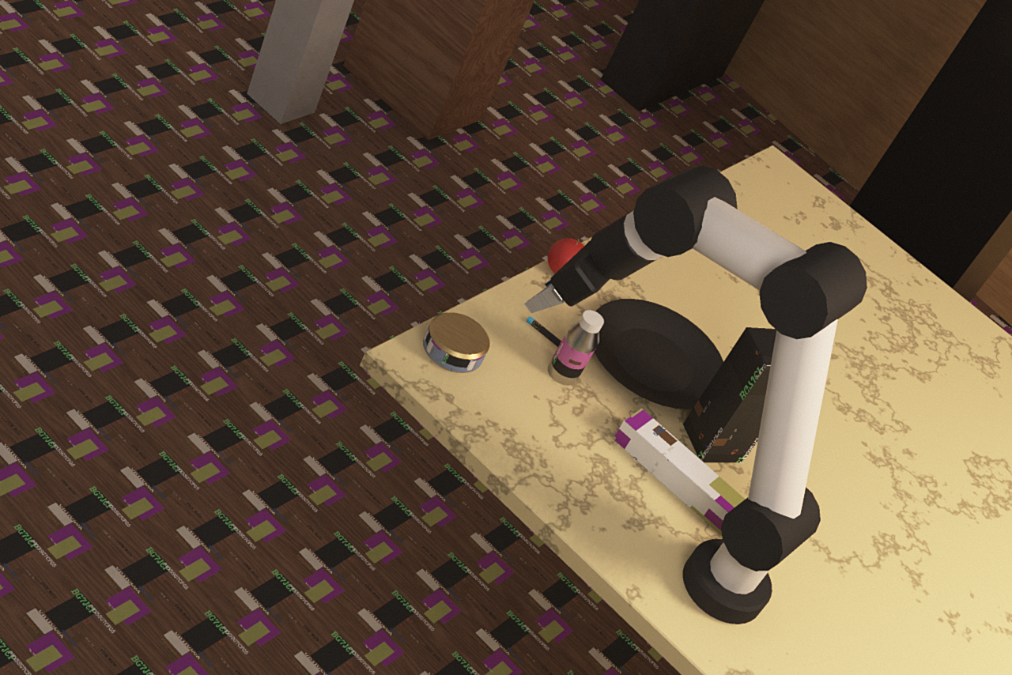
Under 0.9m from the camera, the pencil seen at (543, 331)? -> Nope.
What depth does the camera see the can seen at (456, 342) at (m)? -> 2.0
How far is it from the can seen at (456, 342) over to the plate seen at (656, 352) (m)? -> 0.3
